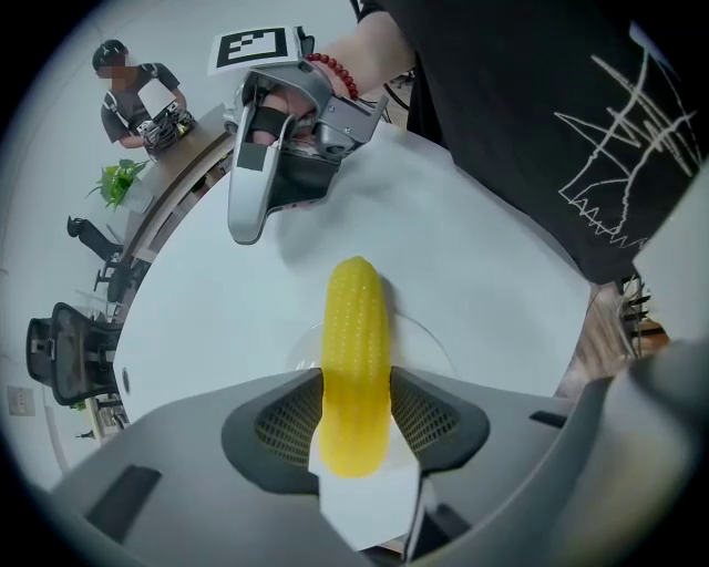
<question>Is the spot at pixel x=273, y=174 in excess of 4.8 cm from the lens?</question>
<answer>Yep</answer>
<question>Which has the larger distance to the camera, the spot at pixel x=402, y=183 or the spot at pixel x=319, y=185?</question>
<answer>The spot at pixel x=402, y=183</answer>
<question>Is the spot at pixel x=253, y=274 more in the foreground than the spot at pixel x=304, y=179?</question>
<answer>Nope</answer>
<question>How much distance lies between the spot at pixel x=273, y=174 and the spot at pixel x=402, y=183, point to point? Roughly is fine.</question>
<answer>16 cm</answer>
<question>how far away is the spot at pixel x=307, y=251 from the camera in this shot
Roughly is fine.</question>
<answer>18 cm</answer>
